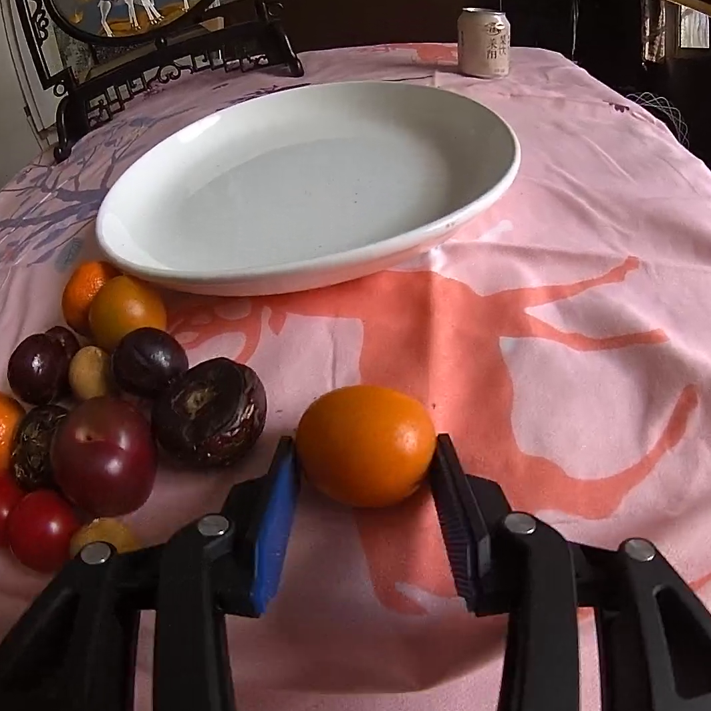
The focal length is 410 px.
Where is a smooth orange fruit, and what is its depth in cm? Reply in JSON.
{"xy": [365, 443], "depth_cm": 10.4}
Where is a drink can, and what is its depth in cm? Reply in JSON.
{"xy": [484, 41], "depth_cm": 37.1}
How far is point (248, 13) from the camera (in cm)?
93.7
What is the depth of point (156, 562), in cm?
7.0
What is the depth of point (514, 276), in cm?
17.4
